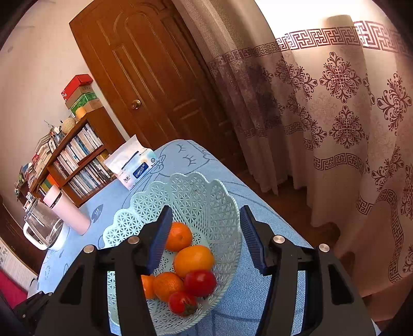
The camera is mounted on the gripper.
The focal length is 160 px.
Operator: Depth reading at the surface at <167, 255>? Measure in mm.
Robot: around 191 mm
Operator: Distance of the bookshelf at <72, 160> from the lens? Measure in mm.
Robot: around 1029 mm
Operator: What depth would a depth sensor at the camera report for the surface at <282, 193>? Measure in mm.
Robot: around 939 mm
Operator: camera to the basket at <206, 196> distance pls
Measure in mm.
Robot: around 203 mm
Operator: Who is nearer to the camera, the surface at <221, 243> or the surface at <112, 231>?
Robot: the surface at <221, 243>
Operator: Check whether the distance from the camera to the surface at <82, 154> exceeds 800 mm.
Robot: yes
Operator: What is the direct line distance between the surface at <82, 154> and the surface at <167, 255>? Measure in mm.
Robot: around 1282 mm
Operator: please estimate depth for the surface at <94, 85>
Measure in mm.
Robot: around 900 mm
